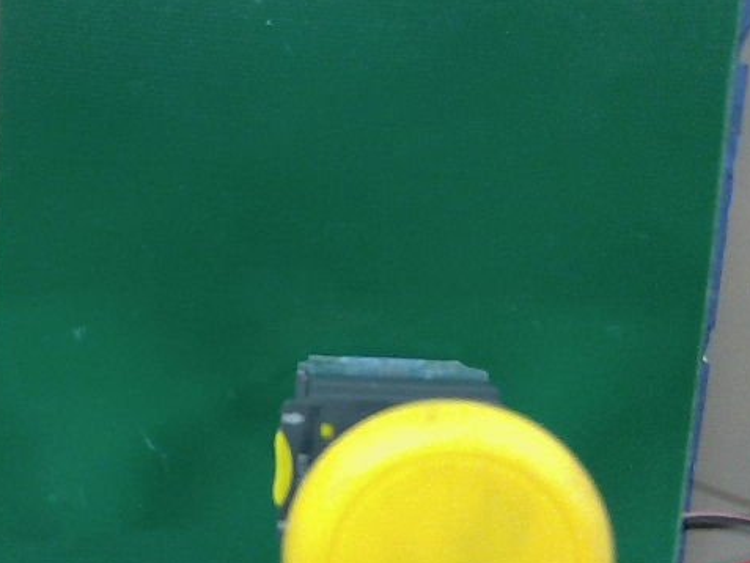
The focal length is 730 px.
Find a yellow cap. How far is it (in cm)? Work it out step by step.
Pixel: (447, 557)
Opposite edges: (283, 548), (612, 548)
Apparent span = 612 - 283 = 329 px
Actual span: about 4.9 cm
Depth = focal length * actual span / apparent span = 730 * 4.9 / 329 = 10.9 cm
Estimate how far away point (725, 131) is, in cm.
14.6
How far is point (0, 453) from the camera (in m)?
0.155
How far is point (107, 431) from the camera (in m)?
0.155
